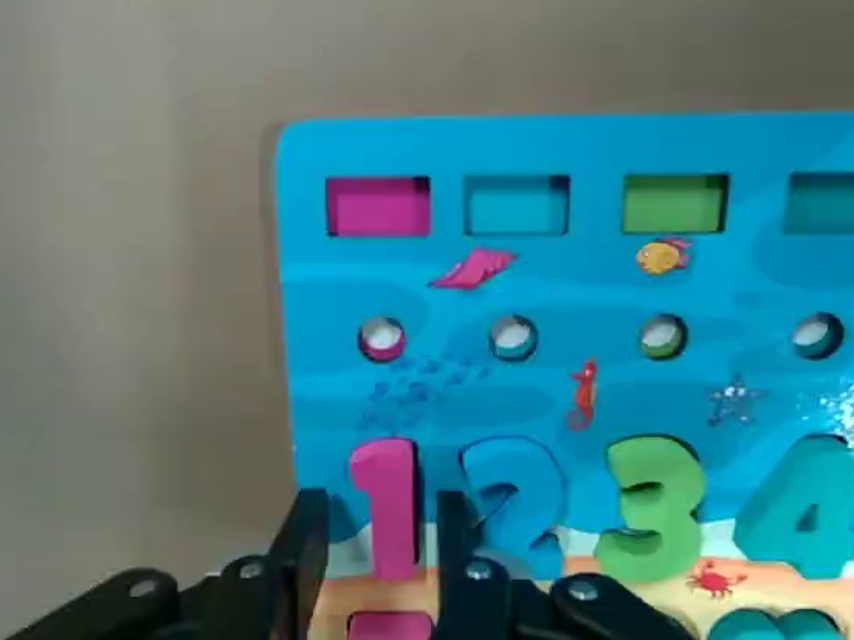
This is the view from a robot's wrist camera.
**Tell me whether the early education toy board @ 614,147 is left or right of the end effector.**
right

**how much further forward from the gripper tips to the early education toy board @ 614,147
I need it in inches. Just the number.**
0.2

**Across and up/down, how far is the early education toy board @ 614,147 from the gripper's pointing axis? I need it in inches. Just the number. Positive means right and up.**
[2.3, 3.7]

